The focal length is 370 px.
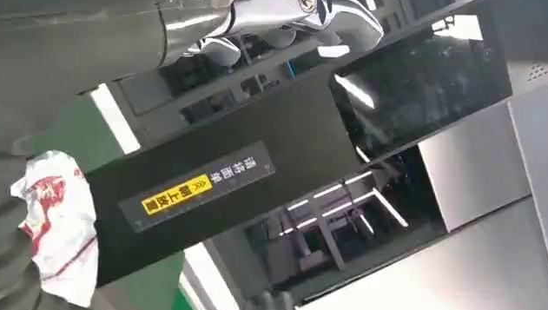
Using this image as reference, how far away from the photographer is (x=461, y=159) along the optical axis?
2.690 m

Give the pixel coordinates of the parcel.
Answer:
[59, 223]

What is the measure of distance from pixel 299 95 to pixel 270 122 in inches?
1.92

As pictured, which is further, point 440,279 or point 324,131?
point 440,279

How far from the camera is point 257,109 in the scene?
45.0 centimetres

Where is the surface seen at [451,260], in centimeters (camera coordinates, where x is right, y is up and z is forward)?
(135.1, -79.9, 282.8)

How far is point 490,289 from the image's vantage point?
2862 millimetres

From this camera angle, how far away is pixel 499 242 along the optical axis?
281.2cm

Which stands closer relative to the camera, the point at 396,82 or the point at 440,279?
the point at 396,82

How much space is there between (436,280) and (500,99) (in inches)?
108.06

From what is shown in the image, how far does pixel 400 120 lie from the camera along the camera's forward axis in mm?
479

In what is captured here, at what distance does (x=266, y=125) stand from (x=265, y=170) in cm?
5.9

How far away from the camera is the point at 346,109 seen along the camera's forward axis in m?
0.465

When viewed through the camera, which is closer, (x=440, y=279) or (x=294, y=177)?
(x=294, y=177)

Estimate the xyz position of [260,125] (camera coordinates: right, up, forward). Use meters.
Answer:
(-0.017, 0.037, 0.456)

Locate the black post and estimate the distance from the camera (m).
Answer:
(254, 162), 0.470 m

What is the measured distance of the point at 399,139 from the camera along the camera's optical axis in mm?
486

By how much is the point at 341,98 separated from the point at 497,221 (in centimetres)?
288.9

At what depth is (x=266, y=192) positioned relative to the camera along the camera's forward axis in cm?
48.4
